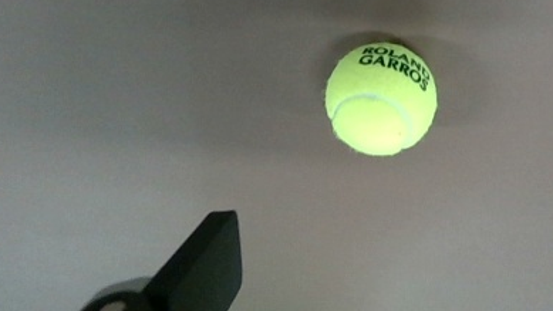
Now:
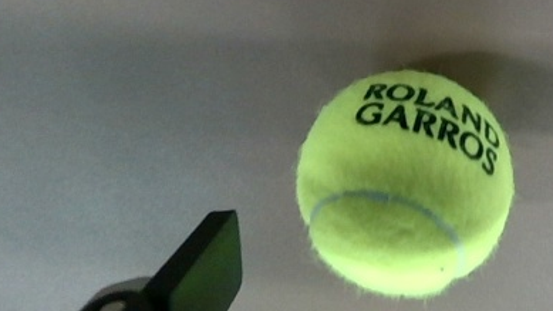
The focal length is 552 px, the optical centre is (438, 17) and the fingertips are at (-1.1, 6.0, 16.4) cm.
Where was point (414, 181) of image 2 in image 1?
[387, 91]
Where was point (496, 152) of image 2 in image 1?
[428, 81]
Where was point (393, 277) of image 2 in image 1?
[373, 140]
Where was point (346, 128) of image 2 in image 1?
[354, 66]
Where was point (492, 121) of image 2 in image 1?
[425, 67]
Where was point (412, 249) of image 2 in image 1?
[385, 122]
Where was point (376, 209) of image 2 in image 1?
[368, 103]
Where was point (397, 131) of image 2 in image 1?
[379, 67]
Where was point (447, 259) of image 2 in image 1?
[402, 128]
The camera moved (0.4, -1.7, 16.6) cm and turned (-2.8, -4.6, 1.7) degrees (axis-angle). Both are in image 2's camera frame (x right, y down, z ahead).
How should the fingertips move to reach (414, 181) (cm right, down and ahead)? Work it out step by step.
Same point in image 1: (387, 91)
Lens distortion: small
Corrected for the turn = (387, 91) rotated by (2.8, 4.6, -1.7) degrees = (433, 64)
Disparity in y = 64 - 181 = -117 px
Pixels from centre = 64 - 17 = 47 px
Depth = (focal length * move down - pixels from centre * move ahead) / disparity = (552 * (-1.7) - 47 * 16.6) / (-117) = (-938.4 - 780.2) / (-117) = -1718.6 / (-117) = 14.7 cm
Right of the camera = (x - centre x) * depth / focal length = (414 - 438) * 14.7 / 552 = -0.6 cm
Down from the camera = (y - centre y) * depth / focal length = (181 - 17) * 14.7 / 552 = 4.4 cm
From the fingertips = (right, down, depth) - fingertips = (-0.6, 4.4, 14.7) - (-1.1, 6.0, 16.4) = (0.5, -1.6, -1.7) cm
Between the fingers? maybe
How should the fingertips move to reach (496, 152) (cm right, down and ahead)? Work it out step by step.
Same point in image 1: (428, 81)
Lens distortion: small
Corrected for the turn = (428, 81) rotated by (2.8, 4.6, -1.7) degrees = (474, 53)
Disparity in y = 53 - 152 = -99 px
Pixels from centre = 53 - 17 = 36 px
Depth = (focal length * move down - pixels from centre * move ahead) / disparity = (552 * (-1.7) - 36 * 16.6) / (-99) = (-938.4 - 597.6) / (-99) = -1536 / (-99) = 15.5 cm
Right of the camera = (x - centre x) * depth / focal length = (496 - 438) * 15.5 / 552 = 1.6 cm
Down from the camera = (y - centre y) * depth / focal length = (152 - 17) * 15.5 / 552 = 3.8 cm
From the fingertips = (right, down, depth) - fingertips = (1.6, 3.8, 15.5) - (-1.1, 6.0, 16.4) = (2.7, -2.2, -0.9) cm
Between the fingers? no
